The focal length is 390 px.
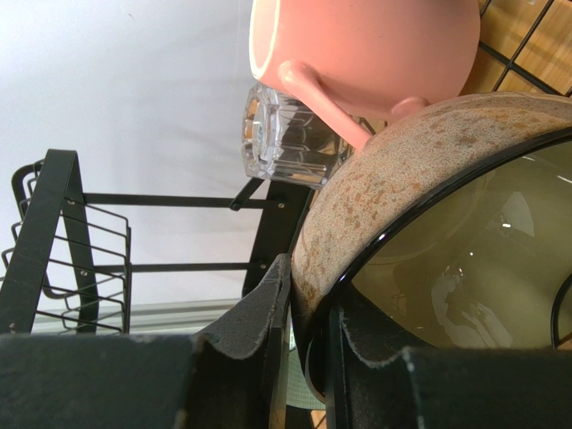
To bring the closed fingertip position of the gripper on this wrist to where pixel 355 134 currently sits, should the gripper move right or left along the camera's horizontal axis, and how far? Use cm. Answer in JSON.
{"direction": "right", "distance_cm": 2.5}

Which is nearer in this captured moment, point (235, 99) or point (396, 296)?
point (396, 296)

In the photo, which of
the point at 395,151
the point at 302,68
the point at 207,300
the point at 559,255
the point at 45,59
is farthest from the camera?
the point at 207,300

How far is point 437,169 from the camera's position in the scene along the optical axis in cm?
8.4

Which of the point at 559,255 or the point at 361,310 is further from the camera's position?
the point at 559,255

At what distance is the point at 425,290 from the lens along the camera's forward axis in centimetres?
16.1

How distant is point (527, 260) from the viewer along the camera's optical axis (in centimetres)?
15.1

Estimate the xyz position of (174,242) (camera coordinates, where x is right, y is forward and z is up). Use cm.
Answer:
(-14.4, 51.2, -3.6)

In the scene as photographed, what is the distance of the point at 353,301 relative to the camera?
0.314 ft

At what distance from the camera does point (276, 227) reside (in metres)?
0.419

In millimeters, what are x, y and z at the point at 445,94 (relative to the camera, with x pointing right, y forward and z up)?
(87, 204, 65)

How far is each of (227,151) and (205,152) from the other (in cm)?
2.4

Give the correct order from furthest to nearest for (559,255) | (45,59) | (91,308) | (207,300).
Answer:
(207,300)
(91,308)
(45,59)
(559,255)

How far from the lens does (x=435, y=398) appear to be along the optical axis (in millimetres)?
30

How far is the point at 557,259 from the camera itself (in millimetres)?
146

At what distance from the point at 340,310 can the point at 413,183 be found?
1.35 inches

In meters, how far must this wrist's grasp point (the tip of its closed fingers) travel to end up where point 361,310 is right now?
0.059

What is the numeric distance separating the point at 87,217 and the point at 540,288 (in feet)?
1.137

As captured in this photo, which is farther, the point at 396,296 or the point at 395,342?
the point at 396,296

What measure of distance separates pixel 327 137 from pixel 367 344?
0.644ft

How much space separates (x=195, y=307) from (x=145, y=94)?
0.374 metres

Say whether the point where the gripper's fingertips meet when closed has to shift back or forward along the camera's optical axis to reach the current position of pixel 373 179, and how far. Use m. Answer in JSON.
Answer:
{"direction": "back", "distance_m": 0.052}

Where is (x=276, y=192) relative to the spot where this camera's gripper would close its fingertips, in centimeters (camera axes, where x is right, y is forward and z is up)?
(-1.7, 23.5, 4.2)

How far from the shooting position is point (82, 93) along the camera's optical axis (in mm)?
371

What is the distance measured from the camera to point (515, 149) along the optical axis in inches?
3.06

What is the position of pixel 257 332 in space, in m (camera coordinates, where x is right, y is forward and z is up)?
(-0.005, 0.077, -0.023)

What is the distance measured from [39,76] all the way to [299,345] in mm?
370
